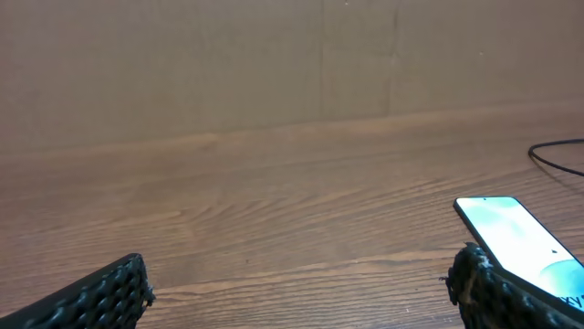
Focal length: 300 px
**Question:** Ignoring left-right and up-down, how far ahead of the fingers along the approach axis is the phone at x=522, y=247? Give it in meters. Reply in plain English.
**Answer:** Along where the gripper points, the separation between its tips and the phone at x=522, y=247 is 0.162 m.

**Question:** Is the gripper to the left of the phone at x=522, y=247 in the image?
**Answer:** yes

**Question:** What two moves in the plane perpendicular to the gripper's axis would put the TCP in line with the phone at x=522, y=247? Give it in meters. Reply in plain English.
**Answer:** Aligning the claw with the phone at x=522, y=247 in the gripper's frame takes 0.234 m to the right and 0.134 m down.

